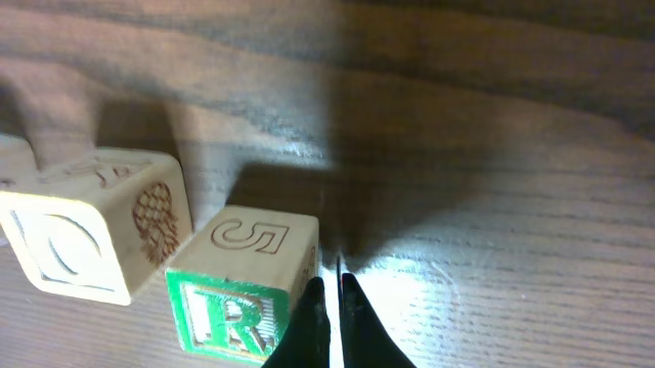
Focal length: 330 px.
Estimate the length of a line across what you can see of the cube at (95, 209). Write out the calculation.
Real size ≈ 4.1 cm
Edge pixels: (76, 159), (130, 301)
Size in pixels = sqrt((130 - 76)^2 + (301 - 159)^2) = 152 px
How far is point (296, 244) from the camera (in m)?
0.09
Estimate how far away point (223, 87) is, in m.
0.09
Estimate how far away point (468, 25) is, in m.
0.07
